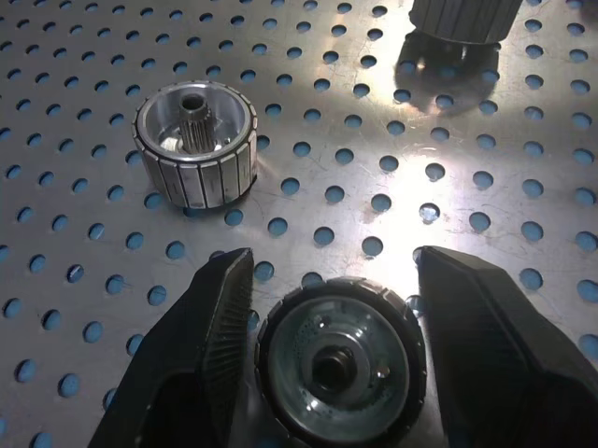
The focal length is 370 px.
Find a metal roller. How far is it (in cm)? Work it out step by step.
Position in the image: (193, 128)
Edges: (194, 81), (194, 208)
Apparent size = 208 - 81 = 127 px
Actual size ≈ 4.2 cm
Depth = focal length × actual size / apparent size = 370 × 4.2 / 127 = 12.2 cm
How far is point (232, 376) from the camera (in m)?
0.082
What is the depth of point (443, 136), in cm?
13.3
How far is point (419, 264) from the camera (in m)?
0.112
